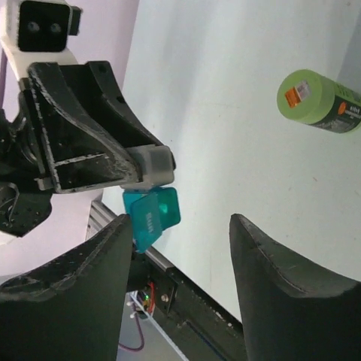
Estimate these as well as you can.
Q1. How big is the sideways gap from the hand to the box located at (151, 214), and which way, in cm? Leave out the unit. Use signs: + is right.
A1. -1.9

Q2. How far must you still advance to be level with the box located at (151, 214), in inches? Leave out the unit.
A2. 1.2

